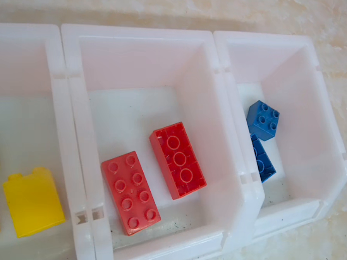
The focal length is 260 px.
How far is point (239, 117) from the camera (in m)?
0.217
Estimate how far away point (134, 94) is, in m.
0.269
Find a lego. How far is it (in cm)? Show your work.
Location: (131, 192)
Edge pixels: (118, 157), (144, 229)
Apparent size = √((144 - 118)² + (229 - 157)²) = 77 px
Actual size ≈ 6.3 cm
Depth = focal length · actual size / apparent size = 260 · 6.3 / 77 = 21.3 cm
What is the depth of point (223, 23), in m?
0.338
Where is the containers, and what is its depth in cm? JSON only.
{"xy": [65, 52], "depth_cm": 17.5}
